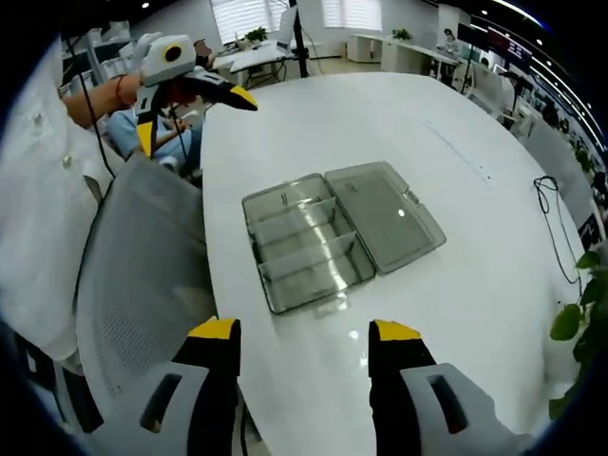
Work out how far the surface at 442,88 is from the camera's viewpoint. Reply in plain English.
In this image, the depth of the surface at 442,88 is roughly 62 cm.
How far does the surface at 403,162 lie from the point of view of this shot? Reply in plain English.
The image puts the surface at 403,162 at a depth of 34 cm.
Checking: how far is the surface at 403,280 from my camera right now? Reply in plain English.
The depth of the surface at 403,280 is 23 cm.
